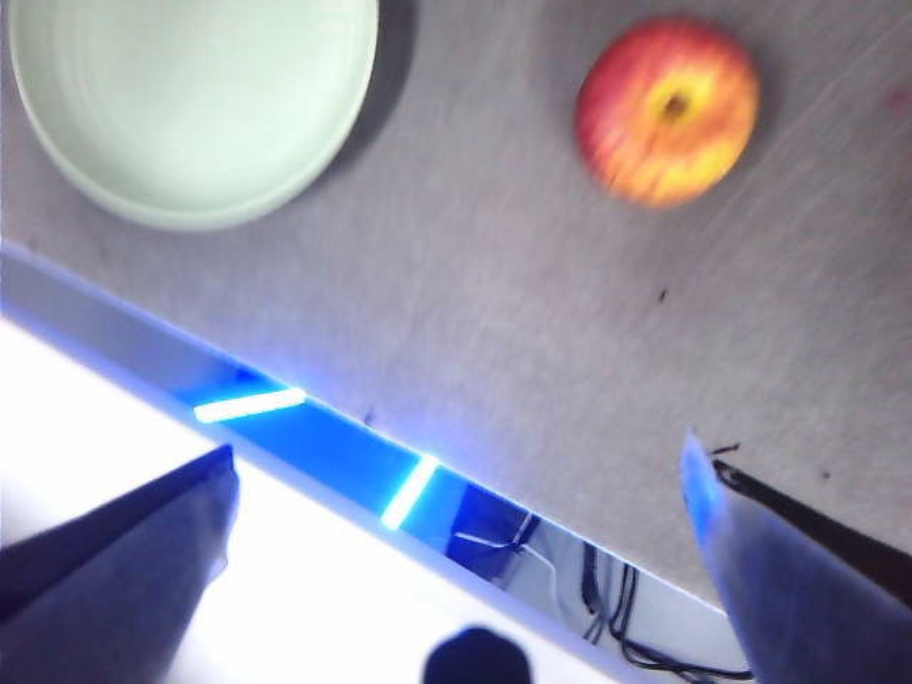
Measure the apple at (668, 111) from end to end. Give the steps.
True span ≈ 6.7 cm
Opposite edges: (607, 50), (727, 170)
Span in the image = √((727 − 607)² + (170 − 50)²) = 170 px
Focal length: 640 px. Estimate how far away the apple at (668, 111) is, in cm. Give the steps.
Depth = focal length × true span ÷ span in the image = 640 × 6.7 ÷ 170 = 25.2 cm
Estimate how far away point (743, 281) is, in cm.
30.6
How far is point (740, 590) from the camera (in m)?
0.11
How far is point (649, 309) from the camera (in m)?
0.32
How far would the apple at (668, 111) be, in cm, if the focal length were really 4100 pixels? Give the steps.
Depth = focal length × true span ÷ span in the image = 4100 × 6.7 ÷ 170 = 161.6 cm
